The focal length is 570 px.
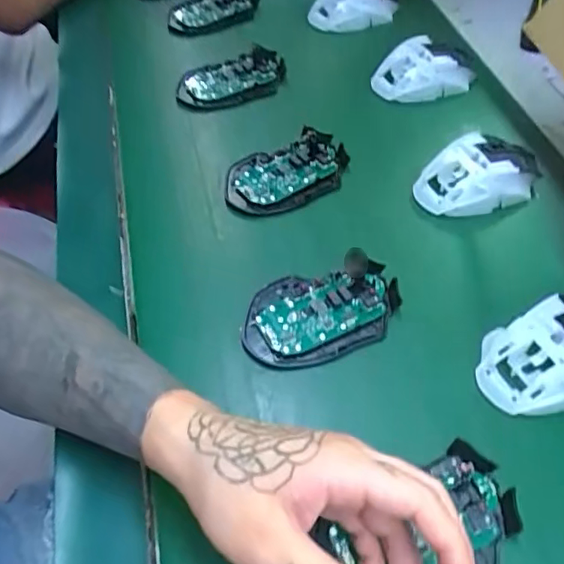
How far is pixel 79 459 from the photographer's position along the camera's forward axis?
340 millimetres

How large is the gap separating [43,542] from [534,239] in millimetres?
475

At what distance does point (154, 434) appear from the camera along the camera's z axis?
277 millimetres

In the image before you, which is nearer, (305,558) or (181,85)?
(305,558)

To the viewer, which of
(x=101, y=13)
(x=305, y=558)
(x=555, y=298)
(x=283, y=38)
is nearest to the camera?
(x=305, y=558)

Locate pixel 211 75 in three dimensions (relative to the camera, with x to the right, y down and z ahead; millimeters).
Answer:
(-72, -212, 581)

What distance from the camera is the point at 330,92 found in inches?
28.14

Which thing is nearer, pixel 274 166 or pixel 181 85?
pixel 274 166

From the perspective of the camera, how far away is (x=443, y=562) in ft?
0.77

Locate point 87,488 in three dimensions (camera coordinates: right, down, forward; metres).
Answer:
(-0.114, 0.121, 0.333)

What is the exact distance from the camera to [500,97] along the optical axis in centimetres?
56.9

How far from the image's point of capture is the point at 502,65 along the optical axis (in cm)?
84.1

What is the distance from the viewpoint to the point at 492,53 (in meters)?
0.82

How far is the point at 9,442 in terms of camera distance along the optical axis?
0.66 metres

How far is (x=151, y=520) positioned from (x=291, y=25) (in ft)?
1.99

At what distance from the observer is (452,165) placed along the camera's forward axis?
0.48 meters

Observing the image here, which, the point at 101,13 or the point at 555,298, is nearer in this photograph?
the point at 555,298

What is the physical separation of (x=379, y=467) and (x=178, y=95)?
450 millimetres

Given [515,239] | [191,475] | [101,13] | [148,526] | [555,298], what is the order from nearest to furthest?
1. [191,475]
2. [148,526]
3. [555,298]
4. [515,239]
5. [101,13]

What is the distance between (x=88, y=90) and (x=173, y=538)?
0.43m

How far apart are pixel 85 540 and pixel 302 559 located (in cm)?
15.2

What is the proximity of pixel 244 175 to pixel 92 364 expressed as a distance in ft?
0.79

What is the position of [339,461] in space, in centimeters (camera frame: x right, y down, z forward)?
(2.5, 7.9, 24.9)
